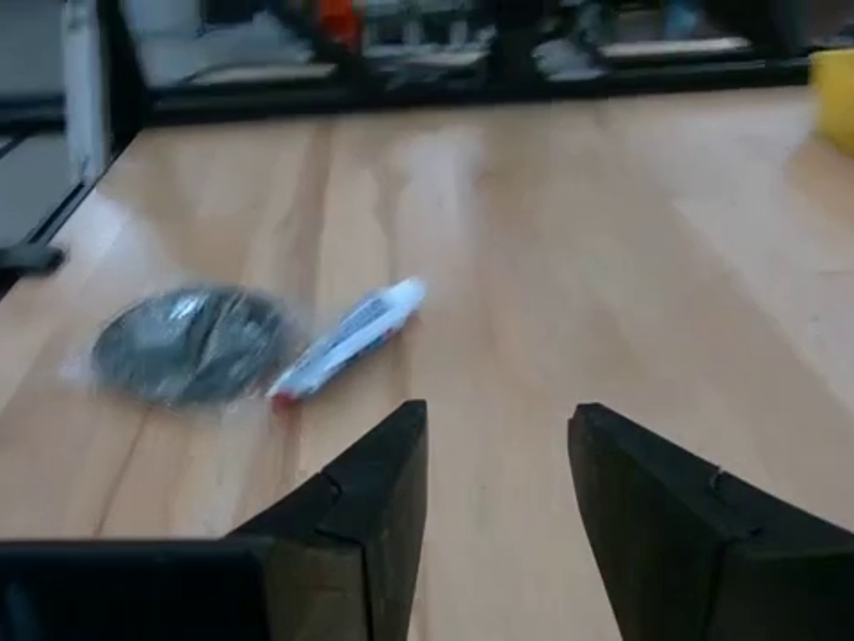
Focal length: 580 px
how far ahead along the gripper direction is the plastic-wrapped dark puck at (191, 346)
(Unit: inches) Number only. 6.1
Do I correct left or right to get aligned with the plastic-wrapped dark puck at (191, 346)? left
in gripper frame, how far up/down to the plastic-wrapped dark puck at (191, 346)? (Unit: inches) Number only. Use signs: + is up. -1.9
